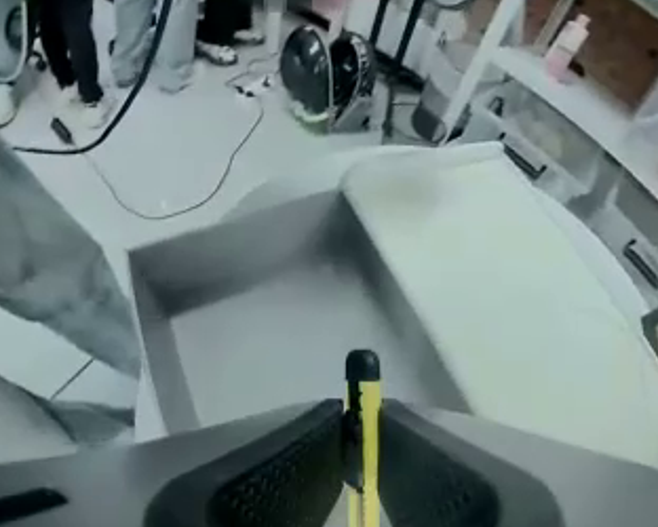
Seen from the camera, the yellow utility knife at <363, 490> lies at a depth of 10 centimetres.
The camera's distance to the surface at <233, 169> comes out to 120 centimetres.
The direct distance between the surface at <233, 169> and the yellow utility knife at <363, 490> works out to 125 centimetres.
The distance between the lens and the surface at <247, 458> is 7 centimetres.
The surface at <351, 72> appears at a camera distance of 122 centimetres.
